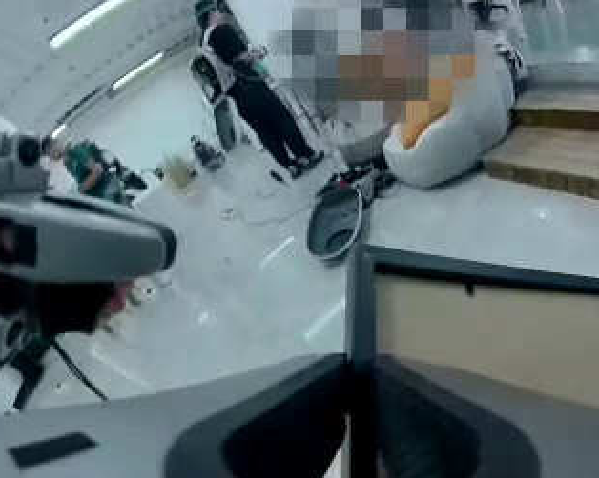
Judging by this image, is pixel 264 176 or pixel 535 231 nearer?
pixel 535 231

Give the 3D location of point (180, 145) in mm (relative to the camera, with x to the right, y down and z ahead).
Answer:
(-2817, -2104, 6510)

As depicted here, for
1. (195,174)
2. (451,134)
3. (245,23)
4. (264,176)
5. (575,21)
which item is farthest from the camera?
(195,174)

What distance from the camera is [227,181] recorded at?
414.2 cm

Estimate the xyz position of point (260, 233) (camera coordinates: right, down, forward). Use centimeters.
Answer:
(-28.5, -4.1, 212.8)

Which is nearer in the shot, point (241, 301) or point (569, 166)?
point (569, 166)

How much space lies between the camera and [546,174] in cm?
82.9

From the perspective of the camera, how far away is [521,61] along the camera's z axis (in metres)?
0.971

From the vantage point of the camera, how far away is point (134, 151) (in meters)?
6.110

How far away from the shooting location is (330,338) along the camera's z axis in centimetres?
104.9

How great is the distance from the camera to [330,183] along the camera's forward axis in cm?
181.5

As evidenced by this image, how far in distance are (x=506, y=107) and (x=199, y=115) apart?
6708 millimetres

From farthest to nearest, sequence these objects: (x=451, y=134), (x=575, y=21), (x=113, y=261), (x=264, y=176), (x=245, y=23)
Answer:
(x=245, y=23), (x=264, y=176), (x=575, y=21), (x=451, y=134), (x=113, y=261)

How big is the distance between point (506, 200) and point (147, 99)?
7058 millimetres

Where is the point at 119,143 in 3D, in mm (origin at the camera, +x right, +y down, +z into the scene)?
(-4028, -1991, 5917)

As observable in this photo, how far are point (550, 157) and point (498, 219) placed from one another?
35.4cm

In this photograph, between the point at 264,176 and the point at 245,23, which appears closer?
the point at 264,176

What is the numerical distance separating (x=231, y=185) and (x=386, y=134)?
2653mm

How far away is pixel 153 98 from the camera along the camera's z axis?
19.252 ft

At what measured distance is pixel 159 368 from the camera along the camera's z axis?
1.594 meters

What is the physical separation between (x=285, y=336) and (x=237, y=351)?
0.896 feet

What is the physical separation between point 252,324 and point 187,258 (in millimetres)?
1533

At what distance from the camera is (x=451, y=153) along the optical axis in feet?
3.663
